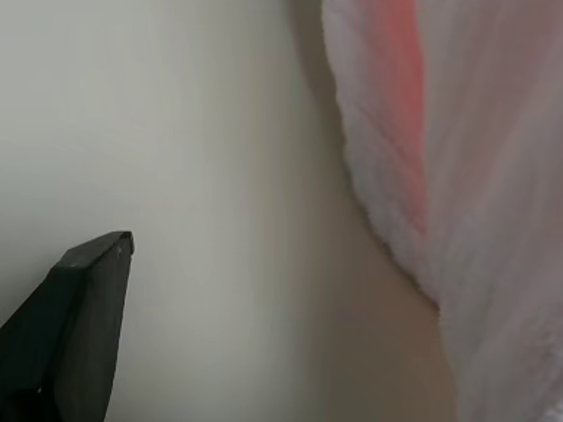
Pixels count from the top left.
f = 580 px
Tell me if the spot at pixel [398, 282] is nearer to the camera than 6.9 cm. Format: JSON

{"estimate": false}

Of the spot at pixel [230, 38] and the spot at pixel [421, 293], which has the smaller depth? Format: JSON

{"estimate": "spot at pixel [421, 293]"}

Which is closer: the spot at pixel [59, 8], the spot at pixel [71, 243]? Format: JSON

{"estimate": "spot at pixel [71, 243]"}

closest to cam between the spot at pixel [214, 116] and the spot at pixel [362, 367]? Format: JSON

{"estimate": "spot at pixel [362, 367]"}

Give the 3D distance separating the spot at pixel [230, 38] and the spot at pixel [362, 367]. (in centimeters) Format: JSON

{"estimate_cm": 10.8}

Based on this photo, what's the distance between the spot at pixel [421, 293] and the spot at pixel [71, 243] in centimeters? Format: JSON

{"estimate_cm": 9.3}

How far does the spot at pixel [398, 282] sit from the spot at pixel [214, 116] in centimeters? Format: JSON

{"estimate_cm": 6.9}

